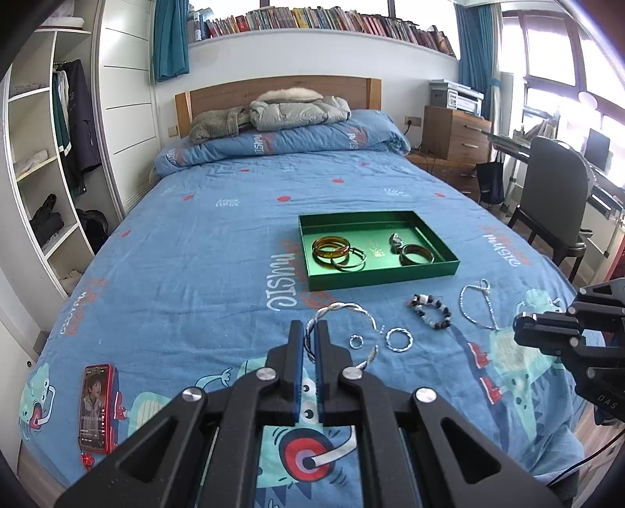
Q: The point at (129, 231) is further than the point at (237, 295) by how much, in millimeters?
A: 256 millimetres
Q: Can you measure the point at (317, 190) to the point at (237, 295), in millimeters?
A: 497 millimetres
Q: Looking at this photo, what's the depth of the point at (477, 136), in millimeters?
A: 1401 millimetres
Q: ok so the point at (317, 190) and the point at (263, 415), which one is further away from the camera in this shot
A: the point at (317, 190)
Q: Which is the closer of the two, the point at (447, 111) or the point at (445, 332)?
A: the point at (445, 332)
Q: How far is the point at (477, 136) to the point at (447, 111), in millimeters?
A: 347 millimetres
